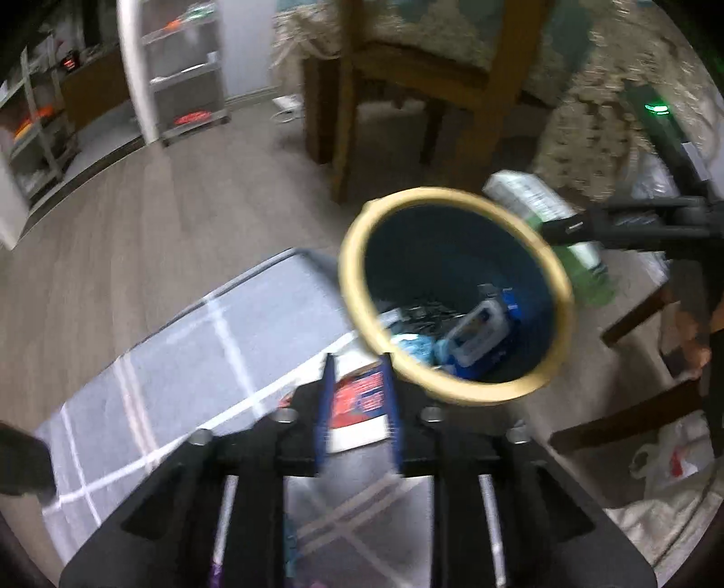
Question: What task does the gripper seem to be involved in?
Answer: Clearing rubbish into a bin

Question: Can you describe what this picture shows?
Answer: A gripper reaches over a grey checked cloth towards a red and white item, beside a dark, yellow-rimmed bin holding some litter, with wooden furniture and shelves behind.

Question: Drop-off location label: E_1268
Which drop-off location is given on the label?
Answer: E_1268

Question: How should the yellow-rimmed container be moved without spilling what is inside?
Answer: Hold it firmly by the rim and keep it upright.

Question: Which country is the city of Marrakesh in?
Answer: Marrakesh is in Morocco.

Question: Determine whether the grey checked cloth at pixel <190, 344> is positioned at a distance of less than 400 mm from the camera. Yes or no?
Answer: yes

